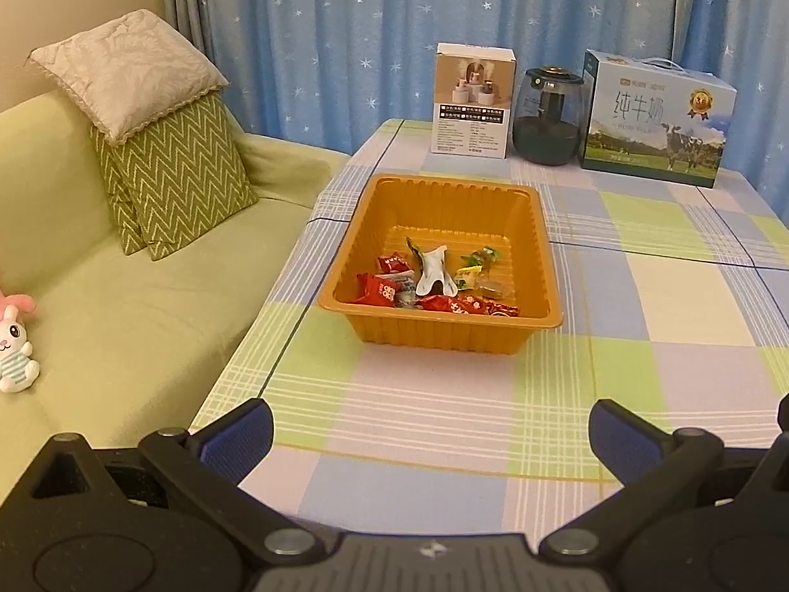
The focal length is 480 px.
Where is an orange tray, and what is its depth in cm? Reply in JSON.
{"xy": [468, 216], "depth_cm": 61.7}
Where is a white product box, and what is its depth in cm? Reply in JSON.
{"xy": [475, 78], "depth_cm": 75.2}
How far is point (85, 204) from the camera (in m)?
1.02
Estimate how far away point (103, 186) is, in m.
1.06
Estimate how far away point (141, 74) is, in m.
0.97
